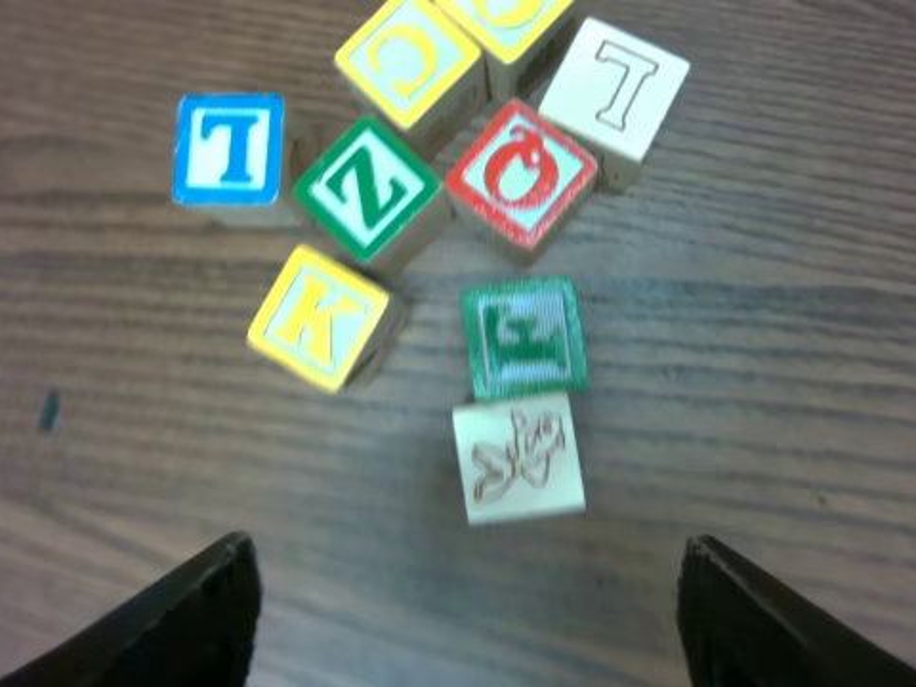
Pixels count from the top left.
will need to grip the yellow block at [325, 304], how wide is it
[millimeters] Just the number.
30
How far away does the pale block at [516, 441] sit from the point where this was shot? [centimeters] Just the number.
15.7
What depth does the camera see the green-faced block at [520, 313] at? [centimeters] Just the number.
15.8
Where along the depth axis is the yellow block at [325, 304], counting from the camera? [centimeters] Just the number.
16.3
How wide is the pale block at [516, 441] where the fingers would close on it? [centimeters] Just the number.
2.9
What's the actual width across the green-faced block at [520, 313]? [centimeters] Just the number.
2.8
